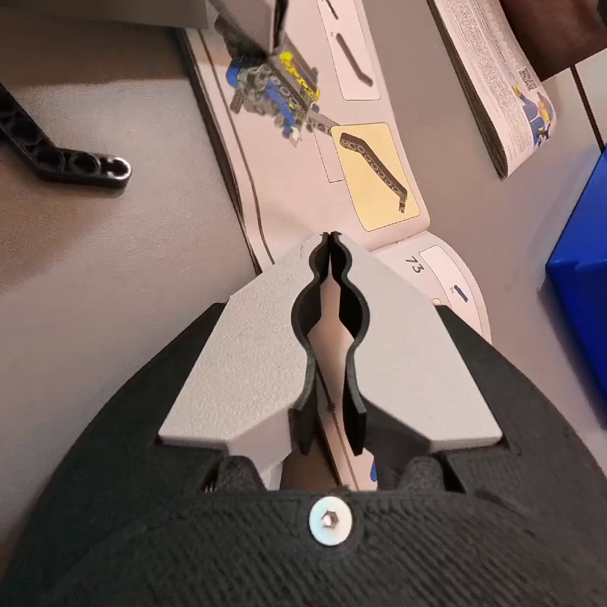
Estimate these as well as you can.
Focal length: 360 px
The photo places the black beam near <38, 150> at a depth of 100 mm.
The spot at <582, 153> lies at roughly 333 mm from the camera.
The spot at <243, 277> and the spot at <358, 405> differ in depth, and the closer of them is the spot at <358, 405>.
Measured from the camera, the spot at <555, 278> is 264 mm away.
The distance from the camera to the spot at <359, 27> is 174 mm.
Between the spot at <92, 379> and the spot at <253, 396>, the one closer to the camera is the spot at <253, 396>.
